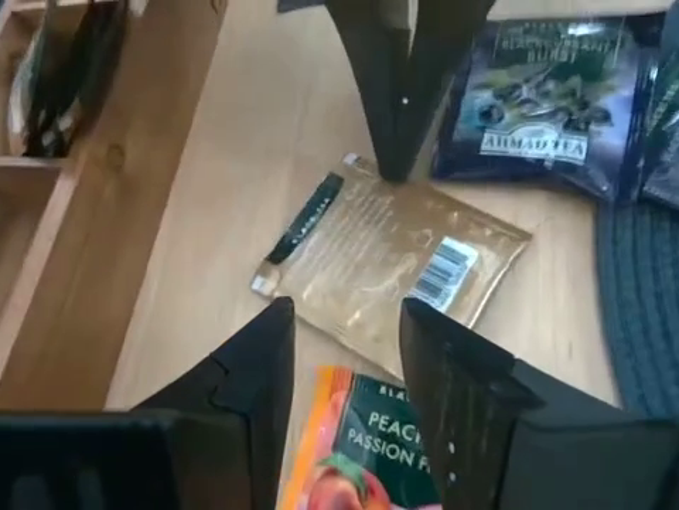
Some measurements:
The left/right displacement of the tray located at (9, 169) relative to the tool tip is 11.6 centimeters to the left.
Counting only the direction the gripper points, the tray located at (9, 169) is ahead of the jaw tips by 6.8 centimeters.
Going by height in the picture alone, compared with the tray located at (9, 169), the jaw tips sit lower.
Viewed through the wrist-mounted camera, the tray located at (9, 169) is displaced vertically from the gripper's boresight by 2.7 centimeters up.
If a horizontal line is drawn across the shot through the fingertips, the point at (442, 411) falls below it.
